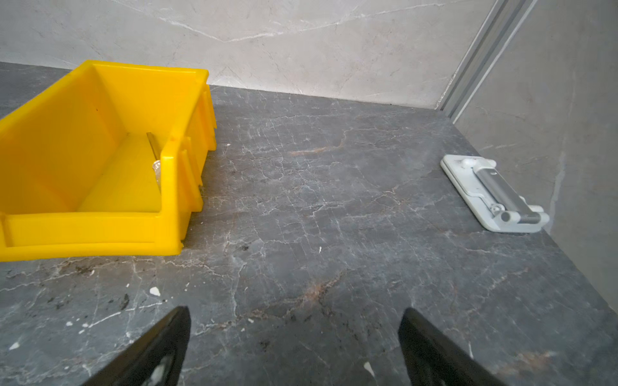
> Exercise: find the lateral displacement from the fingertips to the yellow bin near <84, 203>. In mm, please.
205 millimetres left, approximately.
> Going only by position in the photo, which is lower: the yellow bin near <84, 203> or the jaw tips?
The jaw tips are lower in the photo.
